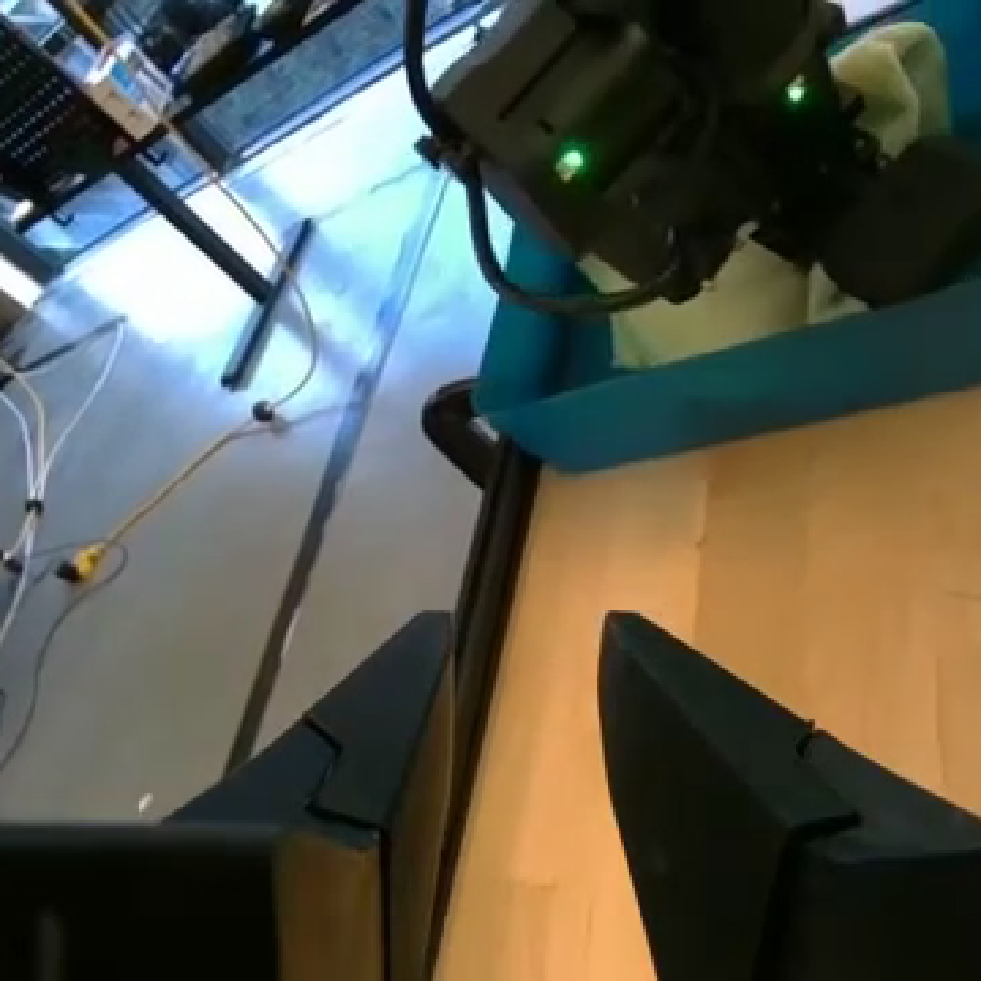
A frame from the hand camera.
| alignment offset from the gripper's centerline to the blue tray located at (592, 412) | 56 millimeters right, then 50 millimeters down |
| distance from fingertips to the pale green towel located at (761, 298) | 347 millimeters |
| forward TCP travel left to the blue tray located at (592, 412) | 317 millimeters |
